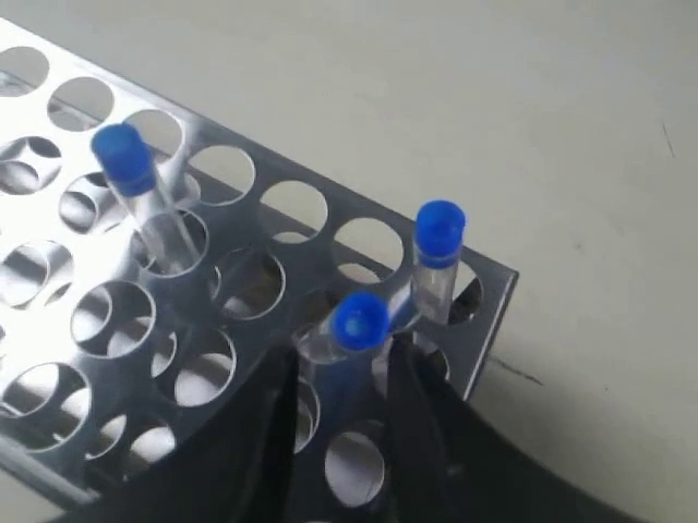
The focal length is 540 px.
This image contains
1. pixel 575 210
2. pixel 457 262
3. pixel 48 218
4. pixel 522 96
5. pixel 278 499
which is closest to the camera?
pixel 278 499

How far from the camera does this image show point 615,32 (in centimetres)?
34.8

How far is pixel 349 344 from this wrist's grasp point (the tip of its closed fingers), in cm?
0.9

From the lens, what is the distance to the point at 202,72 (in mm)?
305

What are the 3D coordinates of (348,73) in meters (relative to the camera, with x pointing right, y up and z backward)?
(0.000, 0.097, -0.314)

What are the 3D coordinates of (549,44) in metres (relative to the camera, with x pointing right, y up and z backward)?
(0.126, 0.122, -0.338)

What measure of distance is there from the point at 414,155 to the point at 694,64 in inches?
7.79

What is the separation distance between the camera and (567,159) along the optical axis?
0.978 ft

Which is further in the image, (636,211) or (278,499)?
(636,211)

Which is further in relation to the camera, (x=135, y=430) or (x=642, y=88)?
(x=642, y=88)

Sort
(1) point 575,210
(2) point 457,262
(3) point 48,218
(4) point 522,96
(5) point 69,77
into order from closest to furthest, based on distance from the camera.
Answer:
(2) point 457,262
(3) point 48,218
(5) point 69,77
(1) point 575,210
(4) point 522,96

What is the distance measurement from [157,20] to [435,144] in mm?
180

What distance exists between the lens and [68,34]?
310mm

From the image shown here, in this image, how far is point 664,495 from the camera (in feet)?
0.733

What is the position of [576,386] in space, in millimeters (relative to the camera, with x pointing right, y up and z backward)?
(102, -65, -241)

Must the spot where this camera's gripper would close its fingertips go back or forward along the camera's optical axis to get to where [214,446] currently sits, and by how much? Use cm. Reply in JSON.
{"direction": "back", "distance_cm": 4.4}

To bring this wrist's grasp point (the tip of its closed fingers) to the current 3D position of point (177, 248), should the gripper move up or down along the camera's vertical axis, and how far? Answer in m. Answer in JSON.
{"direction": "up", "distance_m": 0.029}

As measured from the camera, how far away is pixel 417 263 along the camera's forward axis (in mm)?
142

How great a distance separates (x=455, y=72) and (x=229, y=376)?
0.241m

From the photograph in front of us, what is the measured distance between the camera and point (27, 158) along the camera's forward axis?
0.567 feet

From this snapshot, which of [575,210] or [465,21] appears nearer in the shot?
[575,210]

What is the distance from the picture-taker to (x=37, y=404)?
0.471ft

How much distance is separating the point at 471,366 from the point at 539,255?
13.8 cm

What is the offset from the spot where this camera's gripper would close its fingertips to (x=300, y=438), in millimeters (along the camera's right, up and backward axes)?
(-12, -19, -19)

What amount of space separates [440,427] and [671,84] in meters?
0.332

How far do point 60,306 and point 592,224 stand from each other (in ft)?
0.806

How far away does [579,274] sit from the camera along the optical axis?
0.875 ft
